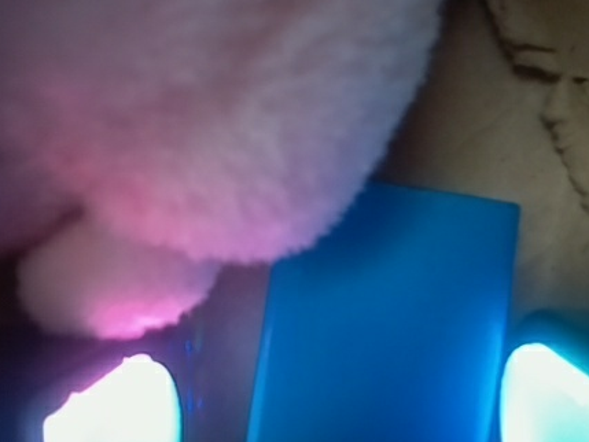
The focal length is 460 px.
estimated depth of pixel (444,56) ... 9 cm
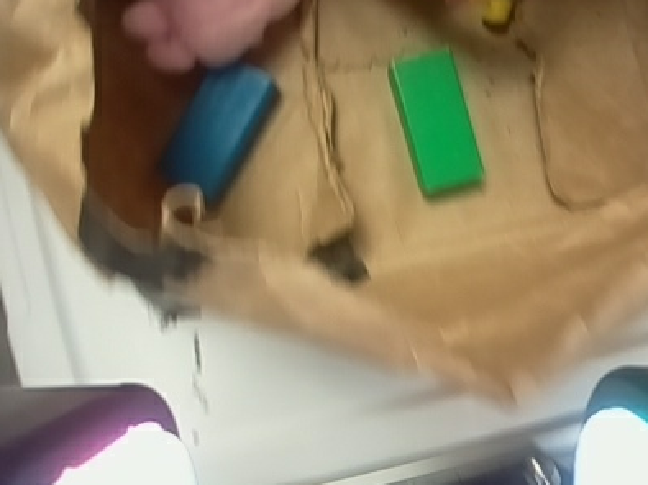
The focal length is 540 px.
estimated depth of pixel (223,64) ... 27 cm
